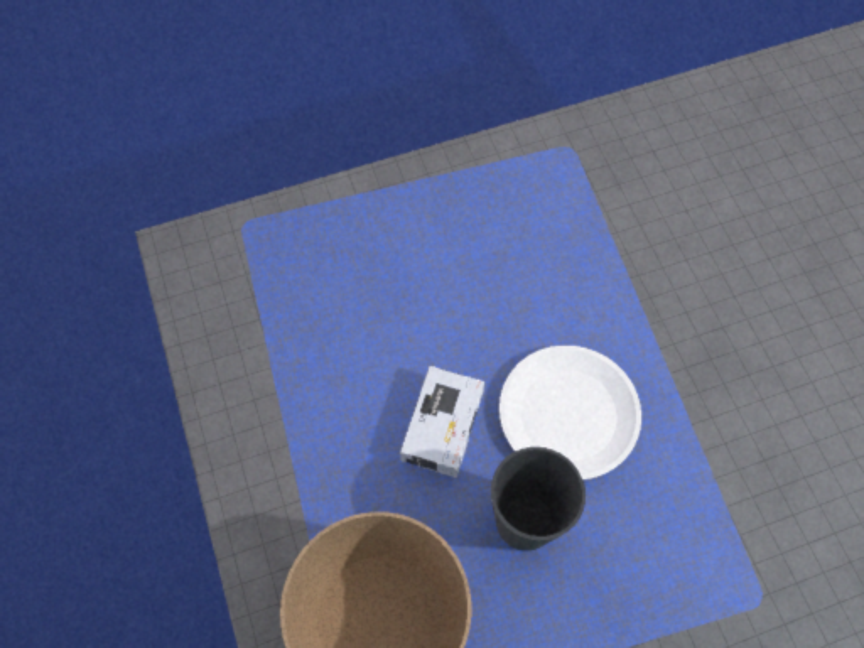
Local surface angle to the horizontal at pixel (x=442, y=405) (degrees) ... 0
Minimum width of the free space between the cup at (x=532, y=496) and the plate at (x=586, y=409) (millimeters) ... 16
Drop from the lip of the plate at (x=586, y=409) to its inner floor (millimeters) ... 11
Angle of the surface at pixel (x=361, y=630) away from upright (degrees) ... 90
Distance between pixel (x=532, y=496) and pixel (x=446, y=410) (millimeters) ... 110
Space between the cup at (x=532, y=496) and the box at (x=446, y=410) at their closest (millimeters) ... 43
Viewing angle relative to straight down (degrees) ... 25
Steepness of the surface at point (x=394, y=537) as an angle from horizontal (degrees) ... 78
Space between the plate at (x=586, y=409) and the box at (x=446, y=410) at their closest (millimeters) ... 17
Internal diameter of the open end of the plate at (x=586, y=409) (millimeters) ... 123
